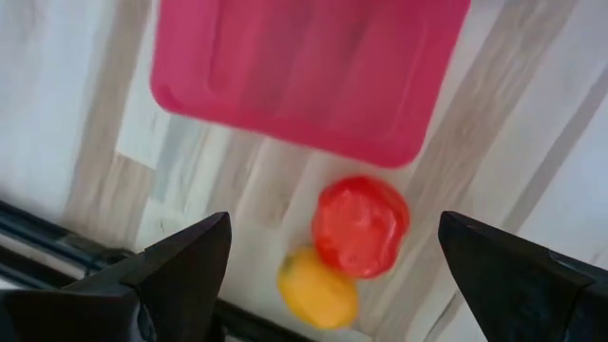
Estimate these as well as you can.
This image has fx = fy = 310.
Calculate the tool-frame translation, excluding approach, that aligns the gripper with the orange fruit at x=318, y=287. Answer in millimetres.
left 1, then down 118
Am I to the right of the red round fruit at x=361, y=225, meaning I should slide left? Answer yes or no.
No.
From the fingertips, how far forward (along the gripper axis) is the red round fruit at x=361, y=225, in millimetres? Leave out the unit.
110
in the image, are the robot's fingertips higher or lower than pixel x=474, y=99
Lower.
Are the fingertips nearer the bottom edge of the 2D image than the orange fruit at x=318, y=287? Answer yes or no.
No.
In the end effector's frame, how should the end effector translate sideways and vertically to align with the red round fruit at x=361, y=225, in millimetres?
right 31, then down 61
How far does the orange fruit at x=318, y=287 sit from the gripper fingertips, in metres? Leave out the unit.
0.161
